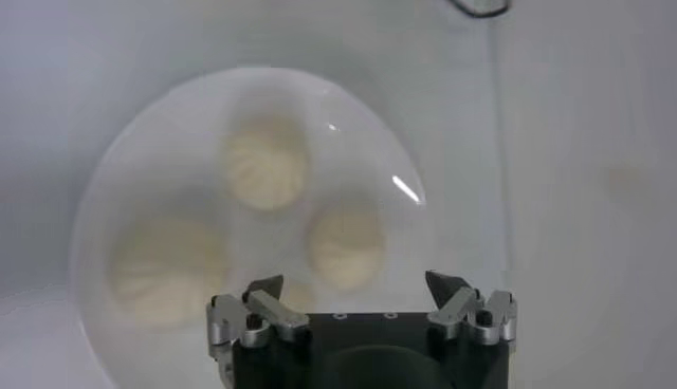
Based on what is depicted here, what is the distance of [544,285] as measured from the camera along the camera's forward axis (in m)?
0.43

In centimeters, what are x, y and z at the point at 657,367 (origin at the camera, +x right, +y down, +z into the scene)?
(30.6, 16.1, 33.5)

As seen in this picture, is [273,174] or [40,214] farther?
[273,174]

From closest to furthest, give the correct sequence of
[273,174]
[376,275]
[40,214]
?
[40,214] < [273,174] < [376,275]

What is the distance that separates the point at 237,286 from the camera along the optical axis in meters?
0.30

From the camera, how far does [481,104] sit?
450 mm

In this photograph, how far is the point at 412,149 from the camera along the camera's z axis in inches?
15.51

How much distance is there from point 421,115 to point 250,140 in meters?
0.20

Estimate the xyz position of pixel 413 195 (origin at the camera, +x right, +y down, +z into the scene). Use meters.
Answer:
(0.076, -0.006, 0.370)

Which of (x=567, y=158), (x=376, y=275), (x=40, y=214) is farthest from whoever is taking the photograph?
(x=567, y=158)

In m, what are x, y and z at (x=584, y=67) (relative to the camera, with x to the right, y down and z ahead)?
(0.275, -0.151, 0.390)

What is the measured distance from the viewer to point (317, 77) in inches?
12.74

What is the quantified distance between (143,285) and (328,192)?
0.568 ft

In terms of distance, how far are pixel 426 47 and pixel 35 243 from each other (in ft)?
1.38

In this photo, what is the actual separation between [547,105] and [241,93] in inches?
14.36

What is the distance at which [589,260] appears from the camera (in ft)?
1.27

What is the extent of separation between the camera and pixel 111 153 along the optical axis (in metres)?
0.25

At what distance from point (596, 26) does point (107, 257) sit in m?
0.52

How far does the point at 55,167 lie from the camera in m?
0.25

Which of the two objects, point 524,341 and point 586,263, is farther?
point 524,341

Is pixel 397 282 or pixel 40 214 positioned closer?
pixel 40 214

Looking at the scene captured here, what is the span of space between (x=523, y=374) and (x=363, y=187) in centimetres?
33.9

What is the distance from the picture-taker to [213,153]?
0.960 feet
